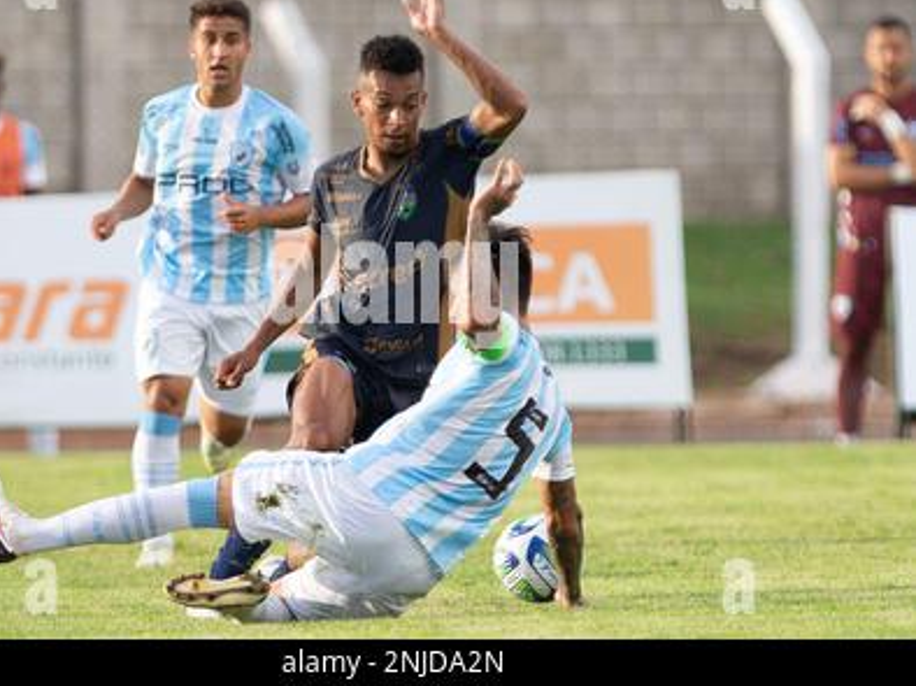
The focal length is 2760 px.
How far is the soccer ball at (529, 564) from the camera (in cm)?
993.8
